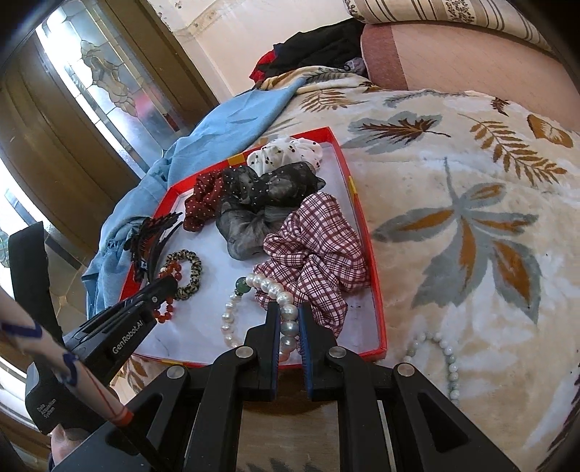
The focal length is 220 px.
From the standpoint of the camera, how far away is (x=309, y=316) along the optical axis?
4.08 inches

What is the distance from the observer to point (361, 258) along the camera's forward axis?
0.128m

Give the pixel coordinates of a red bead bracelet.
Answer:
(165, 314)

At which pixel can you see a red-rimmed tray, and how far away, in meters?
[377, 309], 0.112 meters

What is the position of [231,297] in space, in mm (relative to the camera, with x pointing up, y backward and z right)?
(-37, -168, -43)

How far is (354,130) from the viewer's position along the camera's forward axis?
11.07 inches

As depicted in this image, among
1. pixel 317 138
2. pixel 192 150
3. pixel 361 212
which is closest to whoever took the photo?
pixel 361 212

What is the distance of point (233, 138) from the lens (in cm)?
42.1

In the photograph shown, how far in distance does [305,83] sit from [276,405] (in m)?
0.659

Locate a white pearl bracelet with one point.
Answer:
(255, 284)

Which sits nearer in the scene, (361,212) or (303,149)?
(361,212)

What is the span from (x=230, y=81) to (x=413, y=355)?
4.416 ft

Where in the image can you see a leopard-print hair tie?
(189, 269)

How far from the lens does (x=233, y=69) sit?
850 mm

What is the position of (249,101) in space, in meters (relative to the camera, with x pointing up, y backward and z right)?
(0.439, -0.542, -0.108)

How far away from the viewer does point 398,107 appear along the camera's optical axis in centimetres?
28.7

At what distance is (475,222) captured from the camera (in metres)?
0.133

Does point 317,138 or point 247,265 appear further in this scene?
point 317,138

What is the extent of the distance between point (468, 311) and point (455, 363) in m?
0.036

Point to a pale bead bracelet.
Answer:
(439,359)

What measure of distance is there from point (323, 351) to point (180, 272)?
0.623 ft

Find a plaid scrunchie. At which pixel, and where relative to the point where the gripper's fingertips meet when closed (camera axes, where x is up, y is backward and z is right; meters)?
(315, 247), offset (0.039, -0.006, 0.017)

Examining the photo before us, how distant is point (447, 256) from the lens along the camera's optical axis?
0.132 m
